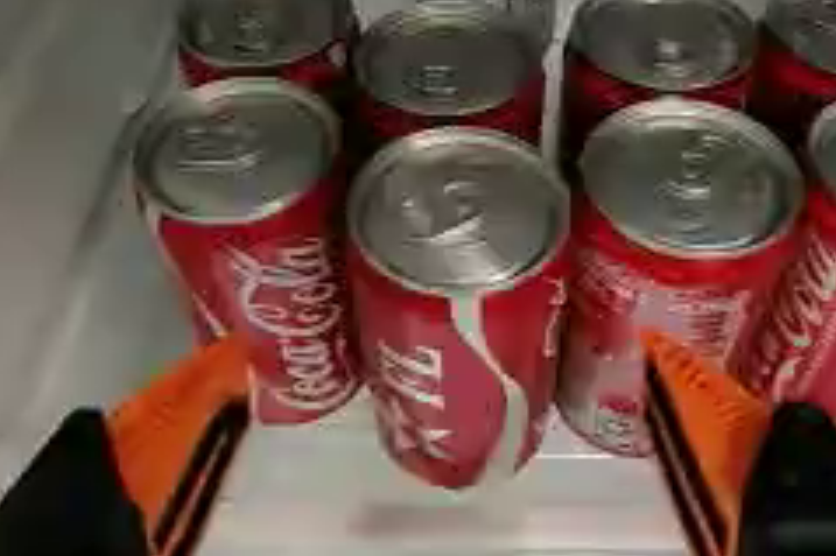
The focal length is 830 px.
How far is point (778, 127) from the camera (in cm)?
24.4
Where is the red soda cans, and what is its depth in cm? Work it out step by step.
Pixel: (421, 354)
Endpoints: (351, 307), (561, 307)
Span in the image = 561 − 351 = 210 px
Real span ≈ 5.0 cm
Depth = focal length × real span / span in the image = 830 × 5.0 / 210 = 19.8 cm
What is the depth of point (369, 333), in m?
0.210
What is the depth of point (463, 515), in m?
0.248
